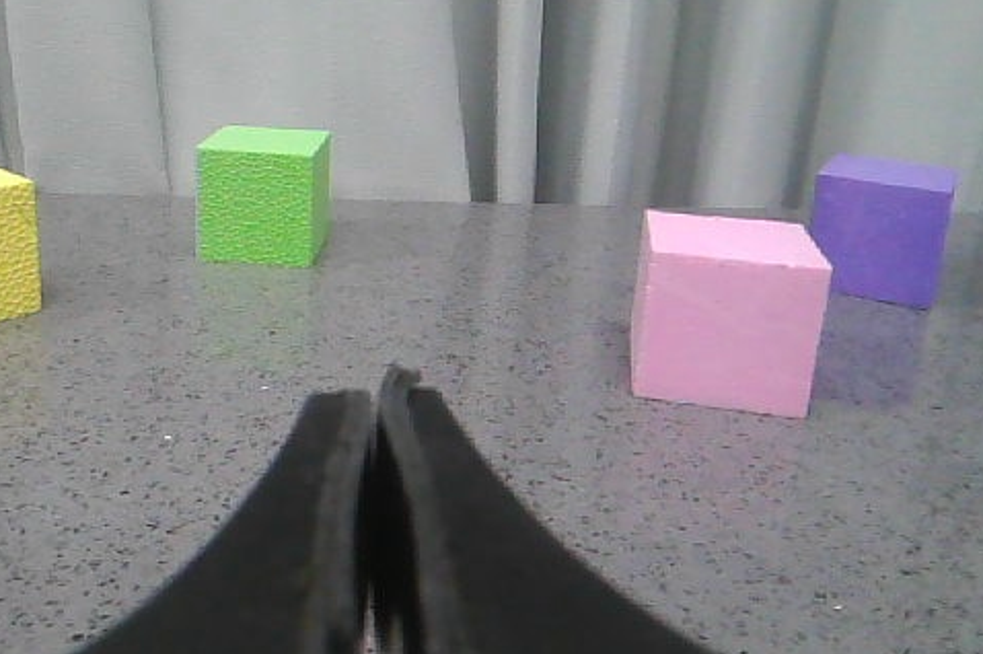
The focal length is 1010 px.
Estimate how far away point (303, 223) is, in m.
0.511
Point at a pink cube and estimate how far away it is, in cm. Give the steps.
Position in the image: (729, 309)
Opposite edges: (716, 405), (741, 221)
Apparent size = sqrt((741 - 716)**2 + (405 - 221)**2) = 186 px
Actual size ~ 7.5 cm
Depth = focal length * actual size / apparent size = 1010 * 7.5 / 186 = 40.7 cm
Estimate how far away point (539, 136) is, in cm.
68.5
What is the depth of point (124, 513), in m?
0.301
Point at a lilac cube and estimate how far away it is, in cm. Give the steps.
Position in the image: (879, 221)
Opposite edges: (868, 298), (889, 161)
Apparent size = sqrt((889 - 868)**2 + (298 - 161)**2) = 139 px
Actual size ~ 7.1 cm
Depth = focal length * actual size / apparent size = 1010 * 7.1 / 139 = 51.6 cm
